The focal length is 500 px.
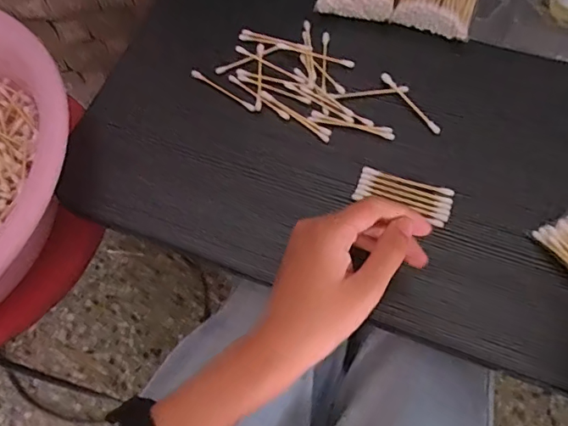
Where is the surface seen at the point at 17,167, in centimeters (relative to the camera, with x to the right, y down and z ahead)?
(-21.5, -3.6, 39.4)

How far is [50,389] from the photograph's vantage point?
0.804 meters

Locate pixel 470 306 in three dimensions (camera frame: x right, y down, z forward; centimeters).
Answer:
(13.1, 6.6, 35.8)

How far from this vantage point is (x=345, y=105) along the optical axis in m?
0.428

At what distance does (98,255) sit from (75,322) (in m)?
0.125

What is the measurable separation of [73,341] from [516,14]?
0.810 m

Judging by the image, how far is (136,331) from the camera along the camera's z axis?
2.811 ft

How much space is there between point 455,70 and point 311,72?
0.127 metres

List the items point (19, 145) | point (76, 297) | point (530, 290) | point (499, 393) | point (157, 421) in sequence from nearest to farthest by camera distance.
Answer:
point (157, 421), point (530, 290), point (19, 145), point (499, 393), point (76, 297)

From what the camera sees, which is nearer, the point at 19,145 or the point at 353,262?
the point at 353,262

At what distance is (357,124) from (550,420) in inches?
24.83

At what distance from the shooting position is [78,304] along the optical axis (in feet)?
2.881

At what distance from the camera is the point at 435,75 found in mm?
445

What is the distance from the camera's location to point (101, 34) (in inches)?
27.86

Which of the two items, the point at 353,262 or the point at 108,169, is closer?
the point at 353,262

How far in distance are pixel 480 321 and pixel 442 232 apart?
0.220 ft

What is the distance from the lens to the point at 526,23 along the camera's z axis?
45.2cm

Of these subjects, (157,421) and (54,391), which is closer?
(157,421)

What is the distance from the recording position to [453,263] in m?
0.364

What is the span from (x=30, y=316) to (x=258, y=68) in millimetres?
296

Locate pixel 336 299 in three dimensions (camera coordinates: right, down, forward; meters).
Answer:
(0.030, 0.048, 0.283)

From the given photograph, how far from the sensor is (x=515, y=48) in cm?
44.9

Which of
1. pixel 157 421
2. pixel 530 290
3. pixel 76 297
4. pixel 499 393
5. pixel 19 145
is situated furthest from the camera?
pixel 76 297
